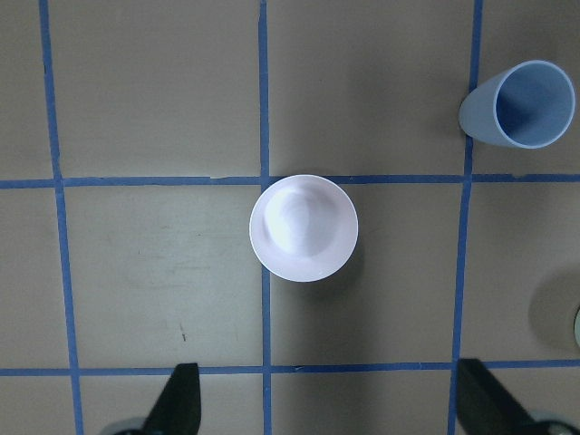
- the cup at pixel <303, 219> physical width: 12cm
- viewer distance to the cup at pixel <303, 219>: 50cm
